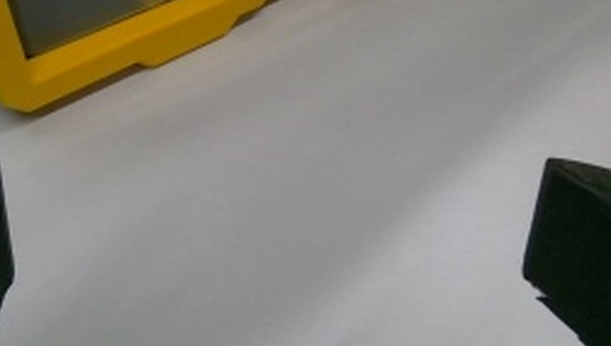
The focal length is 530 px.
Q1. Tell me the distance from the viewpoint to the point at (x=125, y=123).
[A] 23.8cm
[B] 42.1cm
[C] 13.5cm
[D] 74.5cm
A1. [A] 23.8cm

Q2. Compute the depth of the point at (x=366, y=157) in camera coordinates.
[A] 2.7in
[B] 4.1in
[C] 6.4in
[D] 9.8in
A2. [D] 9.8in

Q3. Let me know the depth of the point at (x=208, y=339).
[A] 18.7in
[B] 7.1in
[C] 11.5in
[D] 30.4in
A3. [B] 7.1in

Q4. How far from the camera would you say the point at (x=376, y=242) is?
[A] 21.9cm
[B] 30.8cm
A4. [A] 21.9cm

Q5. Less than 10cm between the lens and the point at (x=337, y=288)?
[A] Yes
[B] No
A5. [B] No

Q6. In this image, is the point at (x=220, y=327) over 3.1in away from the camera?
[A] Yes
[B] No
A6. [A] Yes

